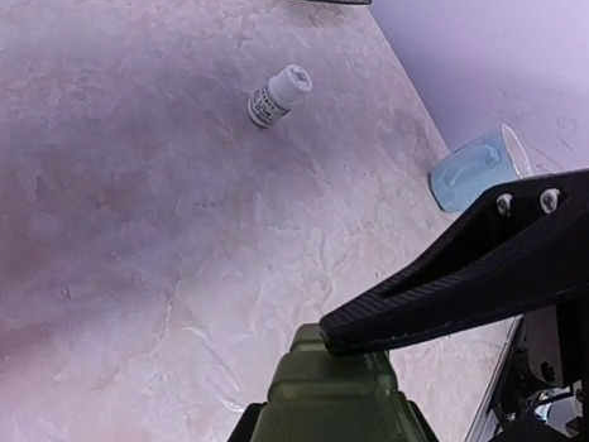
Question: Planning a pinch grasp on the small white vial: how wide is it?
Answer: 2.6 centimetres, roughly.

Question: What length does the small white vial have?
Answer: close to 5.7 centimetres

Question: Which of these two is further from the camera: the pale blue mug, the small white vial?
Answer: I think the pale blue mug.

